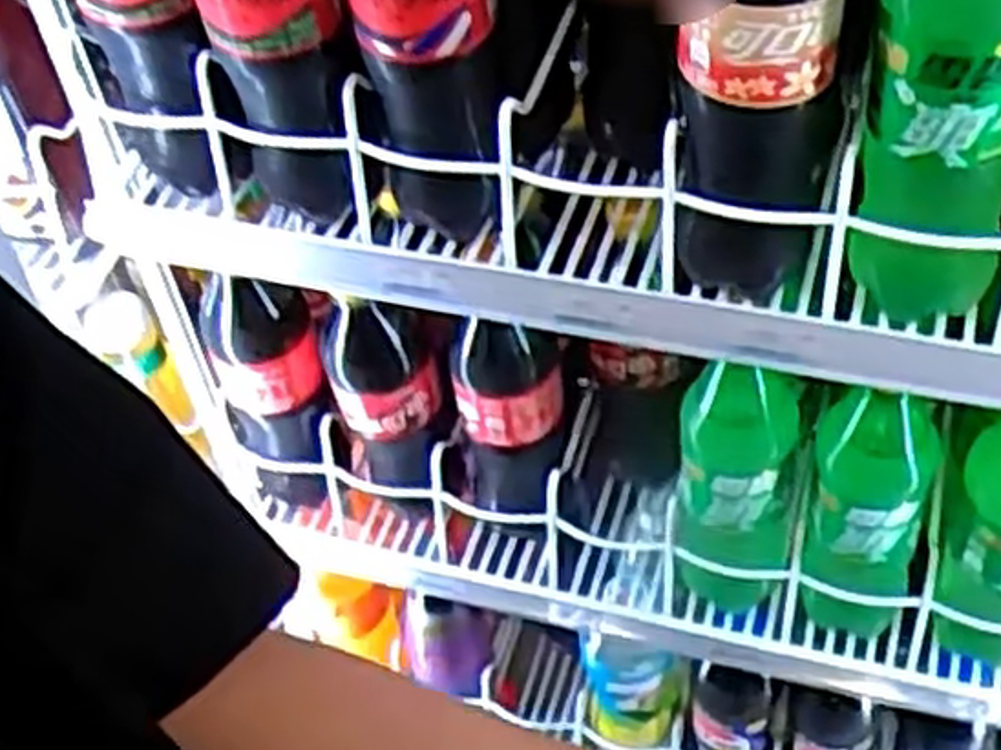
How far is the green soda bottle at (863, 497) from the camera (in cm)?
71.5
